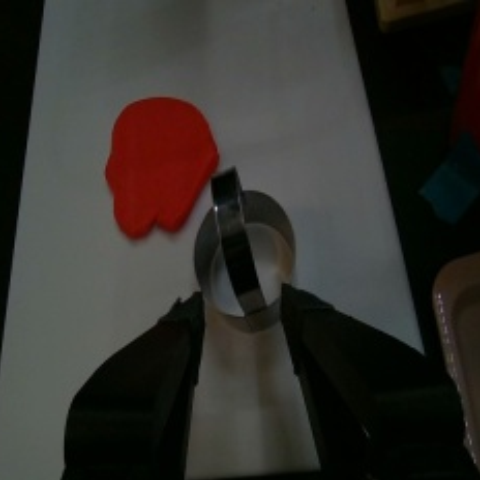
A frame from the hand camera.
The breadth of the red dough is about 3.3 inches.
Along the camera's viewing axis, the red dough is 9.0 inches out.
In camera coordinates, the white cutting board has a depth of 8.6 inches.
